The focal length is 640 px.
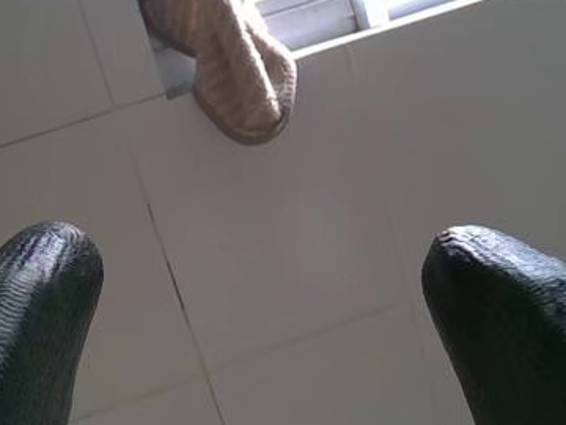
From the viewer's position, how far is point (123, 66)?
48.2 cm

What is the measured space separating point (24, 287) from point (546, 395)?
61 millimetres

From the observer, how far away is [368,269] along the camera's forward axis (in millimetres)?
571

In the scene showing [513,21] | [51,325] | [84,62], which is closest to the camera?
[51,325]

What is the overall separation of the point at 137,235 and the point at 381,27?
264 millimetres

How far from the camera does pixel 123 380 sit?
0.548 m

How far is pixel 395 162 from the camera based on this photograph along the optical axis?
1.807ft

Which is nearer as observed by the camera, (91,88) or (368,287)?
(91,88)

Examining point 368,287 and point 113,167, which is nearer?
point 113,167

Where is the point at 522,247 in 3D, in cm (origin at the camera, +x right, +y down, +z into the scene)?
(3.2, 0.5, 9.0)

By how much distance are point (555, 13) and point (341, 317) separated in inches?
12.45

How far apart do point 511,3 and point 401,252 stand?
0.228 m

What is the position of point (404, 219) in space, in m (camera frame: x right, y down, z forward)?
(0.103, 0.006, 0.566)

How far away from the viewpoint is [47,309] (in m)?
0.078

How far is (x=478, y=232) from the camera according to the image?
0.098 metres

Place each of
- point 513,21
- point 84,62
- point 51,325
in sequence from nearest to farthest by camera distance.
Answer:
1. point 51,325
2. point 84,62
3. point 513,21

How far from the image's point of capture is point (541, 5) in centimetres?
55.2

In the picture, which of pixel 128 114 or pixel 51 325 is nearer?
pixel 51 325

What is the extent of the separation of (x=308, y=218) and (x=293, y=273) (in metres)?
0.050

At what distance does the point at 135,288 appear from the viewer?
0.530 m

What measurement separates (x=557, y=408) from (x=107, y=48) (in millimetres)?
460

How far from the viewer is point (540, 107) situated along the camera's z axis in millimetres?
571

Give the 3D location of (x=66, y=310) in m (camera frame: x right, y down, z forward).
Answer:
(-0.029, 0.013, 0.085)
